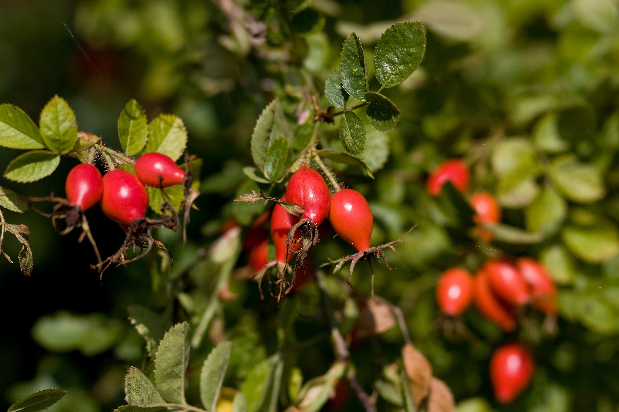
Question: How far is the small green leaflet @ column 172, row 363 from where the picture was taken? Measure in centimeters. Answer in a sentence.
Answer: Looking through the camera, the small green leaflet @ column 172, row 363 is about 20.3 centimetres away.

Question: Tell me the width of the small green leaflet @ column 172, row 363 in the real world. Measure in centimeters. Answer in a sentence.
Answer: A gripper closing on the small green leaflet @ column 172, row 363 needs an opening of about 1.0 centimetres.

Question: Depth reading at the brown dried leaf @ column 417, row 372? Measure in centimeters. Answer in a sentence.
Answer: The image puts the brown dried leaf @ column 417, row 372 at a depth of 23.6 centimetres.

